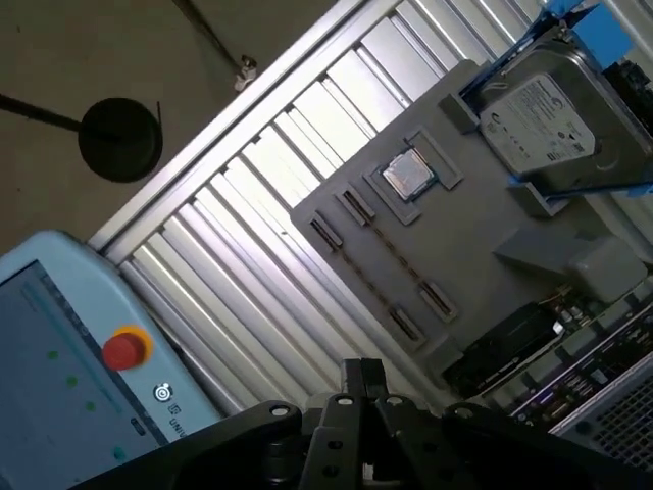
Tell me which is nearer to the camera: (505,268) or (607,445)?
(607,445)

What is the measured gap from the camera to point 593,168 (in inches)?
9.77

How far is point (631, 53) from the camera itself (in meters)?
0.339

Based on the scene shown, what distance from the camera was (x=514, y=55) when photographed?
0.778 ft

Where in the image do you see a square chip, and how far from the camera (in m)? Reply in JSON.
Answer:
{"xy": [407, 176], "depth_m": 0.337}

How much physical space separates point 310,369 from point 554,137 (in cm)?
27.1

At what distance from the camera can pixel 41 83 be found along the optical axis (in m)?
1.168

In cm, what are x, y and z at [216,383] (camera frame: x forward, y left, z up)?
(37.8, 10.4, -12.6)

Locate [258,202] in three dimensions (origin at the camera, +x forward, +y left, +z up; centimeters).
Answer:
(36.1, 6.1, 4.2)

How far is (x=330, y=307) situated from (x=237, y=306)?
3.35 inches

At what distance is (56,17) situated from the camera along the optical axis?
3.754 feet

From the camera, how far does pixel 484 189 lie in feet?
1.138

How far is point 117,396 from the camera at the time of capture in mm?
352

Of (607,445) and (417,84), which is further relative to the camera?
(417,84)

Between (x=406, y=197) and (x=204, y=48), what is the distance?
104.9 cm

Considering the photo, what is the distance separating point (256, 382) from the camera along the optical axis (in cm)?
37.7

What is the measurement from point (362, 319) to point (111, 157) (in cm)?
110.6

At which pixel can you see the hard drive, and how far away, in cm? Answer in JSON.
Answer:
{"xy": [540, 112], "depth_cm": 25.1}

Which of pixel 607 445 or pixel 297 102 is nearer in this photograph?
pixel 607 445
